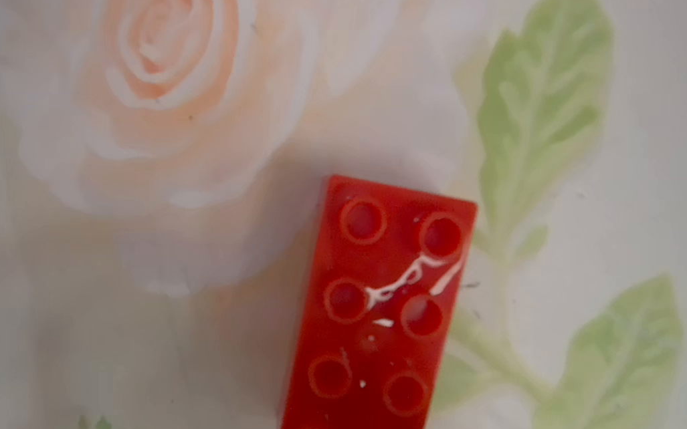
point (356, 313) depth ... 10.4 centimeters
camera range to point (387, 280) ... 10.5 centimeters
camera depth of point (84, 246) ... 11.3 centimeters
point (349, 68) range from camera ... 11.9 centimeters
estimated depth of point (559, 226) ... 12.9 centimeters
